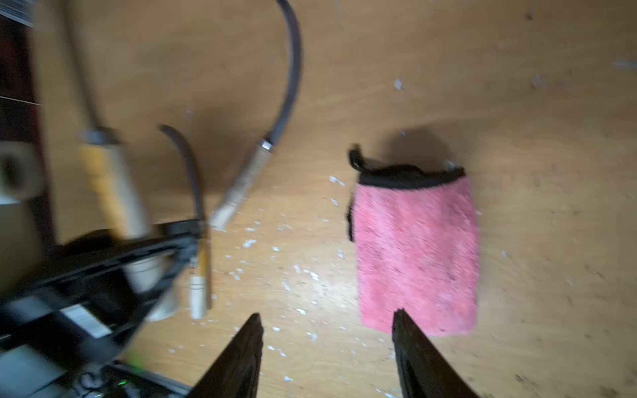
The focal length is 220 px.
the point at x=501, y=369 depth estimate: 21 cm.
the point at x=554, y=38 distance from the point at x=530, y=244: 16 cm.
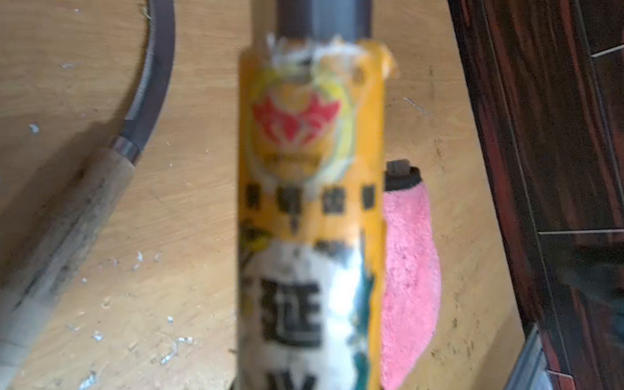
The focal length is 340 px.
the point at x=443, y=131 depth estimate: 45 cm.
the point at x=124, y=325 distance from the point at x=493, y=44: 59 cm.
